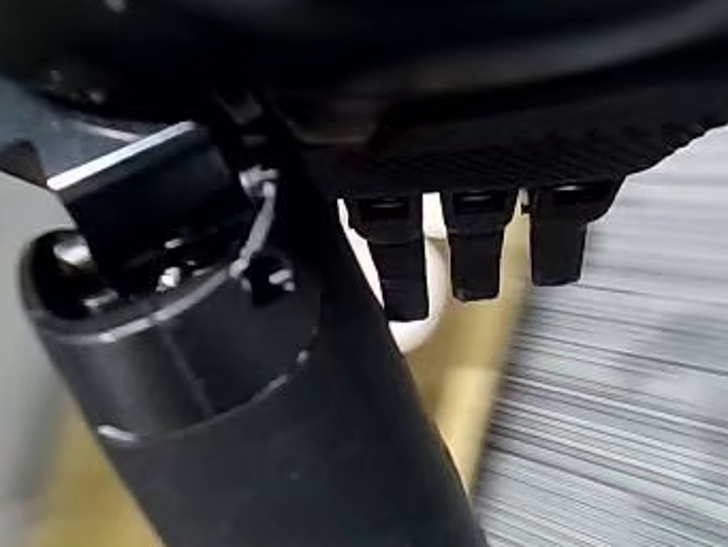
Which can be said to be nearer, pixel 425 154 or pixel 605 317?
pixel 425 154

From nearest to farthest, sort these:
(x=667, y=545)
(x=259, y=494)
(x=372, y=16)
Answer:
(x=372, y=16) < (x=259, y=494) < (x=667, y=545)

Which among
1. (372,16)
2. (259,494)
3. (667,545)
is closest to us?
(372,16)

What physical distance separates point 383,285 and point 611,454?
534mm

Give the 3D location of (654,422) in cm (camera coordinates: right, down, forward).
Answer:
(26.9, 13.8, 58.1)

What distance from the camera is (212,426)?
0.219 ft

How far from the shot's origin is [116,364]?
0.204ft

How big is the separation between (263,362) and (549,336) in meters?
0.643

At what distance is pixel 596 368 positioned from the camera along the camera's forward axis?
2.071ft

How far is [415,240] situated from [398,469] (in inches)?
2.64

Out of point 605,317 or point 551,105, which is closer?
point 551,105

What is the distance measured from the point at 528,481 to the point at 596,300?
199 millimetres

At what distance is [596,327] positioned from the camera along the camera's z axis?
64.5cm

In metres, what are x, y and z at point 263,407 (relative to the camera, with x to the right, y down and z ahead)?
(-0.011, 0.014, 0.068)

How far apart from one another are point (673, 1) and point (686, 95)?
0.47 inches

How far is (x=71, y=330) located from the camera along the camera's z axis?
6.2 cm

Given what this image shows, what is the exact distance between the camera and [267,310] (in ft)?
0.213

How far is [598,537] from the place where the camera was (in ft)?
1.902

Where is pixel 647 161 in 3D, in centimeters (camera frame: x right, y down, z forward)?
(3.3, -1.3, 7.8)

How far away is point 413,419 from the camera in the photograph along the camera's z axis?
0.081 metres

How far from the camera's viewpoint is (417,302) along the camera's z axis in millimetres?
150

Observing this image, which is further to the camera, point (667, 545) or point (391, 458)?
point (667, 545)

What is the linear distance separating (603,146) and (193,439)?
53mm
